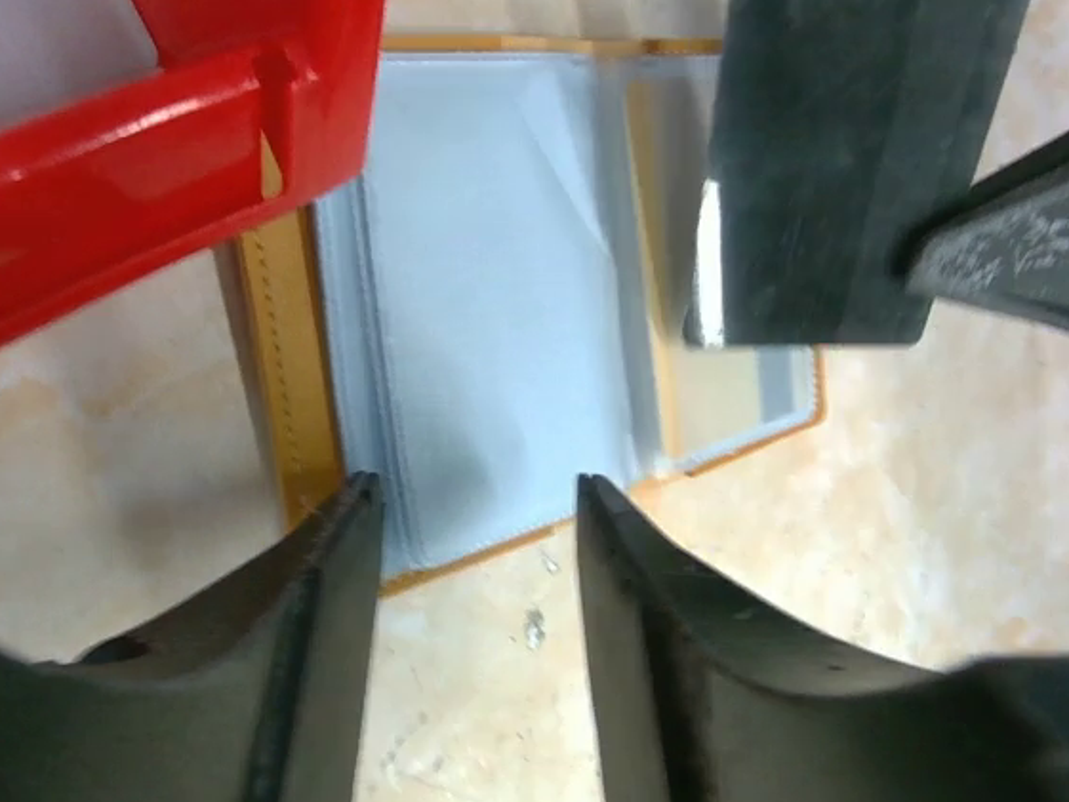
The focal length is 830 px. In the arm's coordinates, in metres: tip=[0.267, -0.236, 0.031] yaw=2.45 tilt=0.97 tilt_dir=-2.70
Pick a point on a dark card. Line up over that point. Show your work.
Dark card: at (845, 122)
Spot straight below the gripper: (446, 488)
Offset right in the picture ≈ 0.064 m
Offset up in the picture ≈ 0.070 m
Picture right, in the arm's axes = (cos(yaw), sin(yaw)) = (cos(2.45), sin(2.45)) = (-0.770, 0.638)
Picture up, in the arm's axes = (-sin(yaw), cos(yaw)) = (-0.638, -0.770)
Move = offset right × picture right + offset up × picture up = 0.064 × (-0.770, 0.638) + 0.070 × (-0.638, -0.770) = (-0.094, -0.013) m
Goal = tip + move = (0.267, -0.236) + (-0.094, -0.013) = (0.173, -0.249) m
Distance to move = √((-0.094)² + (-0.013)²) = 0.095 m
Lined up already (within 0.02 m)? 0.095 ≥ 0.02, so no
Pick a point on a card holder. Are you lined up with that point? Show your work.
Card holder: at (475, 370)
Spot straight below the gripper: (446, 488)
Offset right in the picture ≈ 0.005 m
Offset up in the picture ≈ 0.022 m
Picture right, in the arm's axes = (cos(yaw), sin(yaw)) = (cos(2.45), sin(2.45)) = (-0.770, 0.638)
Picture up, in the arm's axes = (-sin(yaw), cos(yaw)) = (-0.638, -0.770)
Move = offset right × picture right + offset up × picture up = 0.005 × (-0.770, 0.638) + 0.022 × (-0.638, -0.770) = (-0.018, -0.014) m
Goal = tip + move = (0.267, -0.236) + (-0.018, -0.014) = (0.249, -0.250) m
Distance to move = √((-0.018)² + (-0.014)²) = 0.023 m
Lined up (within 0.02 m)? 0.023 ≥ 0.02, so no
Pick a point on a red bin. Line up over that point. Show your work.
Red bin: at (0, 256)
Spot straight below the gripper: (446, 488)
Offset right in the picture ≈ -0.076 m
Offset up in the picture ≈ 0.035 m
Picture right, in the arm's axes = (cos(yaw), sin(yaw)) = (cos(2.45), sin(2.45)) = (-0.770, 0.638)
Picture up, in the arm's axes = (-sin(yaw), cos(yaw)) = (-0.638, -0.770)
Move = offset right × picture right + offset up × picture up = -0.076 × (-0.770, 0.638) + 0.035 × (-0.638, -0.770) = (0.036, -0.075) m
Goal = tip + move = (0.267, -0.236) + (0.036, -0.075) = (0.303, -0.311) m
Distance to move = √(0.036² + (-0.075)²) = 0.083 m
Lined up already (within 0.02 m)? 0.083 ≥ 0.02, so no
